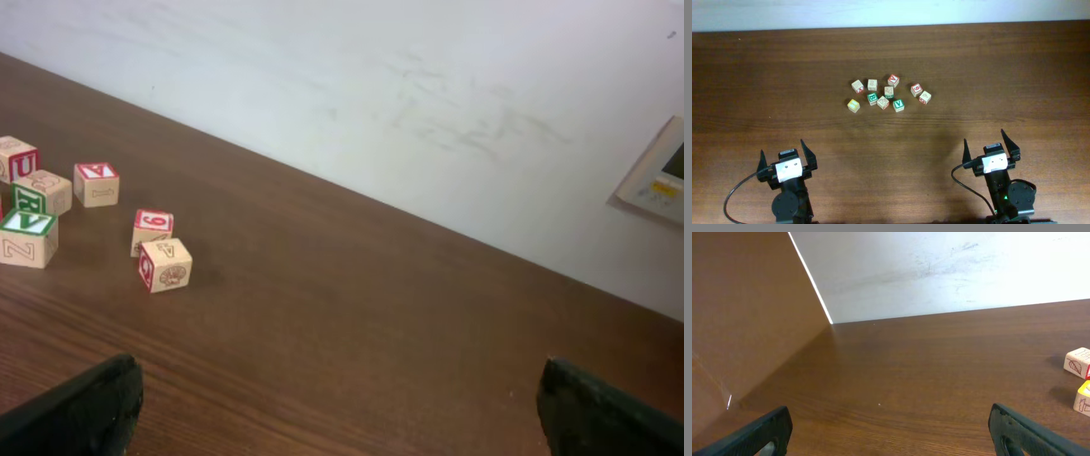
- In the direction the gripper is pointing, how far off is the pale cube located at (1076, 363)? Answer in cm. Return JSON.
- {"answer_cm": 17.9}
